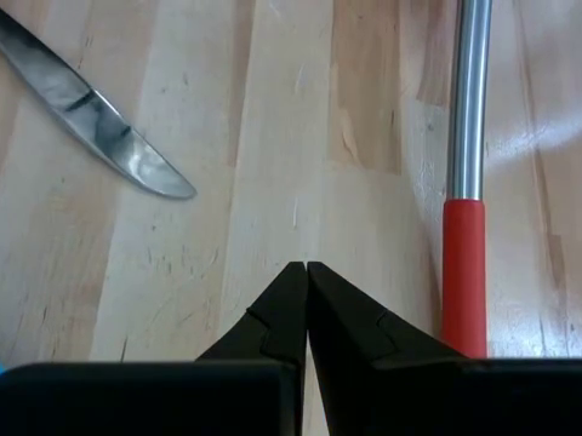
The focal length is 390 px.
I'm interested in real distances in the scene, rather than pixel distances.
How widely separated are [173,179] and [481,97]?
15.2 cm

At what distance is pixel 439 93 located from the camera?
9.13 inches

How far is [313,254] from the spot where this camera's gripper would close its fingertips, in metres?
0.07

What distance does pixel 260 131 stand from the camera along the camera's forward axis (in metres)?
0.19

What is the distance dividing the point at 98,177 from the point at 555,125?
0.898 feet

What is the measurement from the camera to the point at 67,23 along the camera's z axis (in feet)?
0.54

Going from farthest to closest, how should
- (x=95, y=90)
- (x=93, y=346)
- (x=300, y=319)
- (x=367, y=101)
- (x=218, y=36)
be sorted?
1. (x=367, y=101)
2. (x=218, y=36)
3. (x=95, y=90)
4. (x=93, y=346)
5. (x=300, y=319)

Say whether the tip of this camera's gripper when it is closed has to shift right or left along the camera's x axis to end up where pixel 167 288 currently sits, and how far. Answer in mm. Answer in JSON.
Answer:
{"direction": "left", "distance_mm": 55}

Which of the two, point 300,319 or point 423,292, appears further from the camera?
point 423,292

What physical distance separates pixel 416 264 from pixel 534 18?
211 millimetres

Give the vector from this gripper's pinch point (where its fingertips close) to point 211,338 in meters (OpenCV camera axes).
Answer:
(-0.038, 0.030, 0.047)

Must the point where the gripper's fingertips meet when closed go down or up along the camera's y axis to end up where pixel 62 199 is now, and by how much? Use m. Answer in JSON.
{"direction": "up", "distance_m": 0.025}

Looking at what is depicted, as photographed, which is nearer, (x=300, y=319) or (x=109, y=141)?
(x=300, y=319)

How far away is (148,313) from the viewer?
15.1 cm

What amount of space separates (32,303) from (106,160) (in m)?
0.06

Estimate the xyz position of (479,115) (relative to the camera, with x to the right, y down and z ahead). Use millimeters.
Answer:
(91, -50, 194)

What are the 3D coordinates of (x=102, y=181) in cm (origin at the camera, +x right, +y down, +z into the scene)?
(-7.6, -1.5, 15.6)

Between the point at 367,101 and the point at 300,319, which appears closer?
the point at 300,319

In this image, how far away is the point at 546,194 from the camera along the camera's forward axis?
24.2 cm

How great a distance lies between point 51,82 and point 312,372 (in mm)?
162

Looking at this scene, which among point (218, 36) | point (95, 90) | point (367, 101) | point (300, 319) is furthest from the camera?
point (367, 101)

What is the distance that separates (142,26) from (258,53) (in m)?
0.06

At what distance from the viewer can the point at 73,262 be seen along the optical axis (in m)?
0.14

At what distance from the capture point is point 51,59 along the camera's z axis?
15.9 centimetres

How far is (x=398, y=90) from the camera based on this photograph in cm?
22.1

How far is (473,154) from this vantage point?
0.19 meters

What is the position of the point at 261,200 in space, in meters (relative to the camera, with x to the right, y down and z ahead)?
(-0.014, -0.008, 0.178)
